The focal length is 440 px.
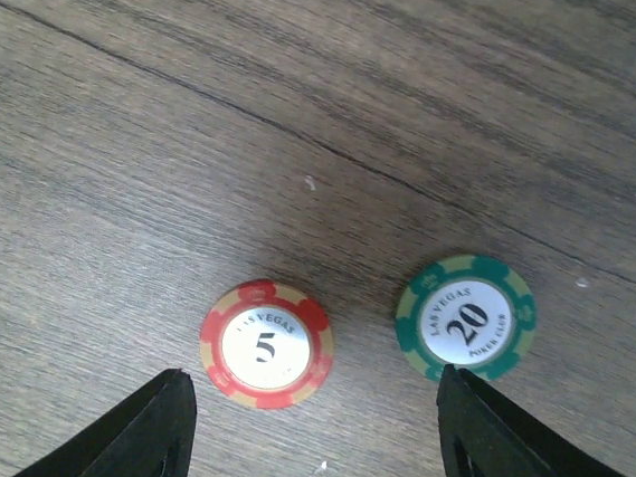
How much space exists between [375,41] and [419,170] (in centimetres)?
3.6

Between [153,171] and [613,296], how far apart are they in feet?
0.45

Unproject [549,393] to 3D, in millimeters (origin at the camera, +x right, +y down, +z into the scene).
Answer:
(71, 47, 134)

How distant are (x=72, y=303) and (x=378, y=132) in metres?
0.10

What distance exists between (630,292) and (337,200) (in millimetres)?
89

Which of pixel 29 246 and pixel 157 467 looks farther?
pixel 29 246

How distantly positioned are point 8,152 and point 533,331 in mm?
159

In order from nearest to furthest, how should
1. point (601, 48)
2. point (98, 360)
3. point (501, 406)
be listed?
point (501, 406), point (601, 48), point (98, 360)

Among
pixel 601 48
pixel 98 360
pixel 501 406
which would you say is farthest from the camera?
pixel 98 360

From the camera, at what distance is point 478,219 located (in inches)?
4.86

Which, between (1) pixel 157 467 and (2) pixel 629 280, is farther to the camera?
(2) pixel 629 280

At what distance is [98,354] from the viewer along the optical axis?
134mm

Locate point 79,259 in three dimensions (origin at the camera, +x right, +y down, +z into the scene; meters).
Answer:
(-0.071, 0.006, 0.128)

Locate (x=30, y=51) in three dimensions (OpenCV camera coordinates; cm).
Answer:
(-7.8, -5.1, 11.6)

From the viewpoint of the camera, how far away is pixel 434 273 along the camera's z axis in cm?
12.3

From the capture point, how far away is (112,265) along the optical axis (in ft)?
0.42

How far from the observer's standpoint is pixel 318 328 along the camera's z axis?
128 millimetres

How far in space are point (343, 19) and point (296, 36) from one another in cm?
1.3

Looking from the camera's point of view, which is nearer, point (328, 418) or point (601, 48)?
point (601, 48)

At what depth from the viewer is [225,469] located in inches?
5.55

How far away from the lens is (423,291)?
124mm

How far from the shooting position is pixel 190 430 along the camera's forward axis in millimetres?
100

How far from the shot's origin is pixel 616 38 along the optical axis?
0.11 m
